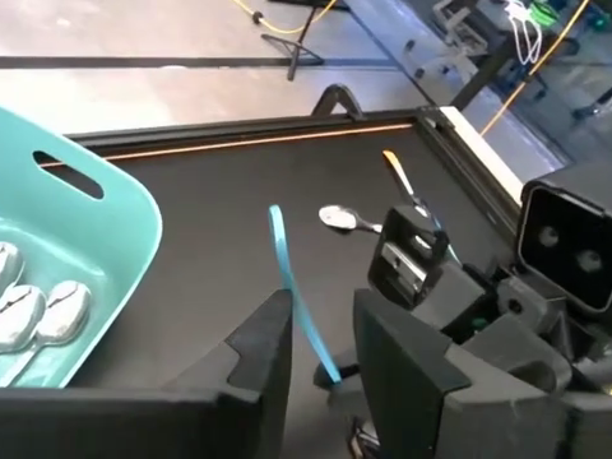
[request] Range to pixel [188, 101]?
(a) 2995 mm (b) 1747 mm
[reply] (b) 1747 mm
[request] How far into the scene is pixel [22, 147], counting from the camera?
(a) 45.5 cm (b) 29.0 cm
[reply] (b) 29.0 cm
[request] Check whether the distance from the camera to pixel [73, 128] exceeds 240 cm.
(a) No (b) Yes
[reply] (a) No
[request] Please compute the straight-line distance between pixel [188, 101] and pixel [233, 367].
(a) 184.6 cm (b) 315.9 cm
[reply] (a) 184.6 cm
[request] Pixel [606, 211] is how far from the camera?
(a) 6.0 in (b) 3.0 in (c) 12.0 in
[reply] (a) 6.0 in
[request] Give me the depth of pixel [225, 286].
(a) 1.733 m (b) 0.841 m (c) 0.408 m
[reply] (c) 0.408 m
